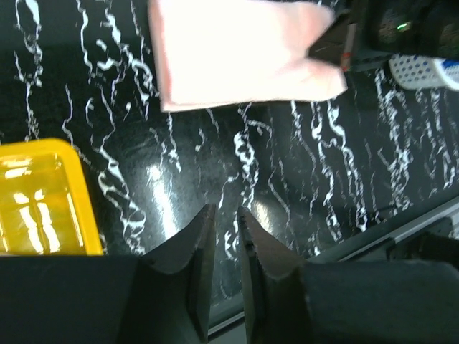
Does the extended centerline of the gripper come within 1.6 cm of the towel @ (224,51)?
no
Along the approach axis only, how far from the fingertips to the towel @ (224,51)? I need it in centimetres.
24.1 cm
